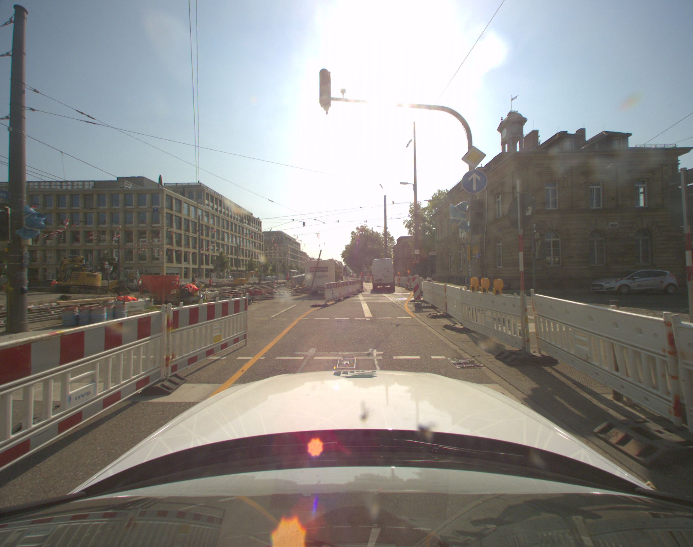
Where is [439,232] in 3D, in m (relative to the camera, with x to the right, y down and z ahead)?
(13.37, -5.95, 39.30)

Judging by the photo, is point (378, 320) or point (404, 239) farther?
point (404, 239)

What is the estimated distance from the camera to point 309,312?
403 inches

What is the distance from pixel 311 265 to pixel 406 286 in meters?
8.74

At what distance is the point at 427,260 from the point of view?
6755 centimetres

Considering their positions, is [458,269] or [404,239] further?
[404,239]

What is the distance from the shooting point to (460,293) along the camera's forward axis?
7170mm

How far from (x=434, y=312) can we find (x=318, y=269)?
10.0 m

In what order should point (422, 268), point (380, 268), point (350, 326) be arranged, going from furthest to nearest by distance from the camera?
1. point (422, 268)
2. point (380, 268)
3. point (350, 326)

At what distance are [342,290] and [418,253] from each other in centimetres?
875

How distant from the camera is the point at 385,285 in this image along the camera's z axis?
901 inches

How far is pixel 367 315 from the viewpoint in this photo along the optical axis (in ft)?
30.2

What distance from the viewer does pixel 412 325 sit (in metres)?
7.33

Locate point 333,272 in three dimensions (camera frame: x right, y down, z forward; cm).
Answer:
(-123, 2, 1757)

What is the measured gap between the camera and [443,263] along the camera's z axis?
1512 inches

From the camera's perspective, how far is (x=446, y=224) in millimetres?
34595

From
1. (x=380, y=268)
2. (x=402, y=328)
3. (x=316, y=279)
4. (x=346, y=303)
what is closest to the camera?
(x=402, y=328)

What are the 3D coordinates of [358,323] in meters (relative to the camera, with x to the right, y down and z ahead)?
(0.22, 1.51, 7.64)

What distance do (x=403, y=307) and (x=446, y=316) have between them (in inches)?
119

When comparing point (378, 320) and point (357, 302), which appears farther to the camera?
point (357, 302)

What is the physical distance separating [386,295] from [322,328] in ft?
32.6

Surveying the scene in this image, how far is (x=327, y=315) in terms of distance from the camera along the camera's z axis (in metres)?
9.21

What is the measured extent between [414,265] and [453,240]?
36.5 meters
